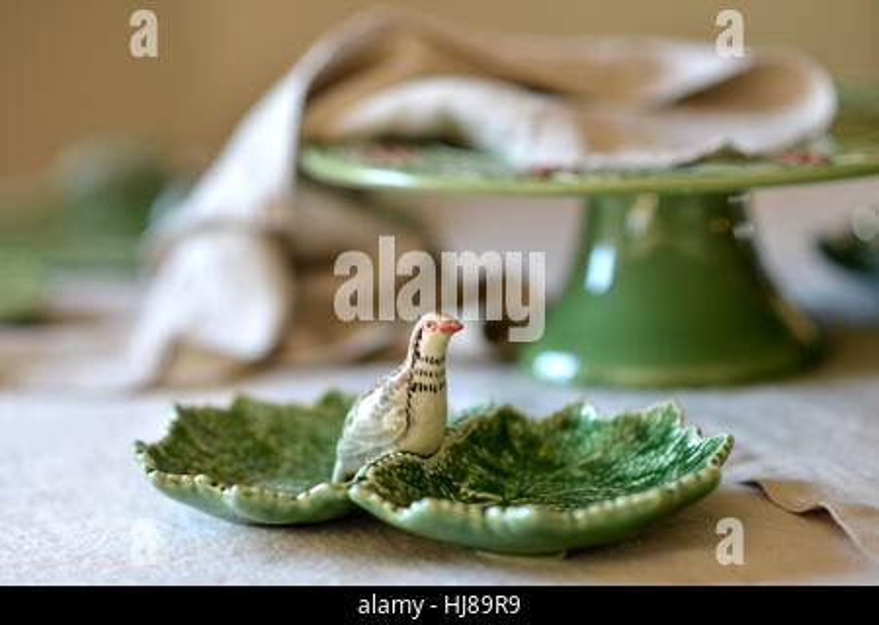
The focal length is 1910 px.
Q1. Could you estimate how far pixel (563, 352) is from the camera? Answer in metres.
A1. 0.900

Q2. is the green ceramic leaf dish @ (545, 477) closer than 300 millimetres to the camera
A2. No.

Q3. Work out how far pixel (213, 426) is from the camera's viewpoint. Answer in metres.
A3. 0.733

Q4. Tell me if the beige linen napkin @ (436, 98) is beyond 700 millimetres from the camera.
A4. Yes.

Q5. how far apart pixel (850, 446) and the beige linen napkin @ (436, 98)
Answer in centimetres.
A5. 28.1

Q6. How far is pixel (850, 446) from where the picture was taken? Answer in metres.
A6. 0.774

